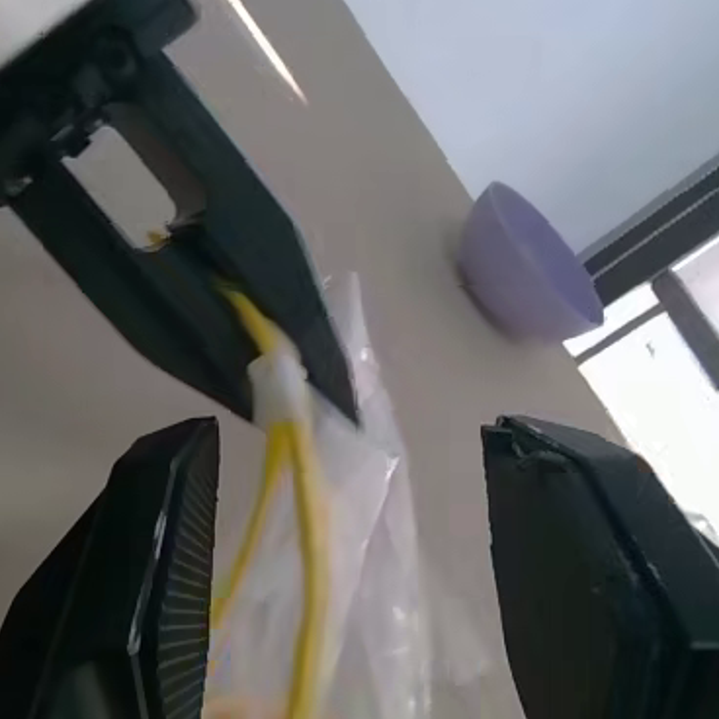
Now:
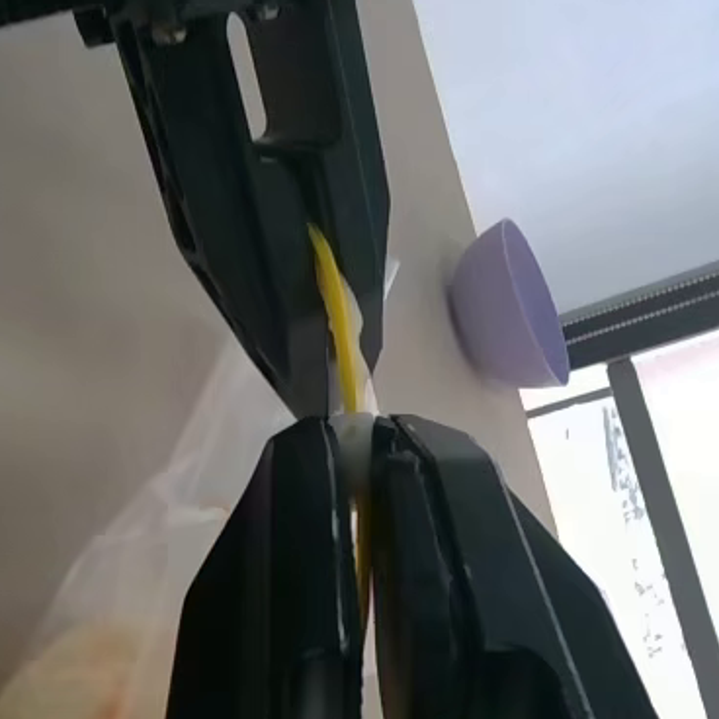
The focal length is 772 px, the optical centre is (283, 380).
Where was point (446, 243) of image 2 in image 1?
[445, 220]
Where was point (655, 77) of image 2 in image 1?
out of view
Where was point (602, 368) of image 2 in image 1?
[646, 287]
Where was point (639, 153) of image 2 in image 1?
[613, 66]
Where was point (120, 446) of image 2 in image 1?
hidden
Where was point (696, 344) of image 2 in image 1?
out of view
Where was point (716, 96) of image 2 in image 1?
out of view
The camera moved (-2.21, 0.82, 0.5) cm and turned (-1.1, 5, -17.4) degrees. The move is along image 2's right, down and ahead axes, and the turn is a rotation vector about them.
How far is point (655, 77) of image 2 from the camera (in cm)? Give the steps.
In image 1: out of view, so can't triangulate
Estimated depth: about 80.6 cm
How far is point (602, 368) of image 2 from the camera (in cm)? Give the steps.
In image 1: (646, 287)
Lens distortion: small
Without the rotation = (646, 287) rotated by (1.1, -5, 17.4) degrees = (581, 375)
Shift in x = 581 - 602 = -21 px
Pixels from centre = 581 - 283 = 298 px
Depth = (focal length * move right - pixels from centre * move ahead) / shift = (772 * (-2.21) - 298 * 0.5) / (-21) = (-1706.12 - 149) / (-21) = -1855.12 / (-21) = 88.3 cm
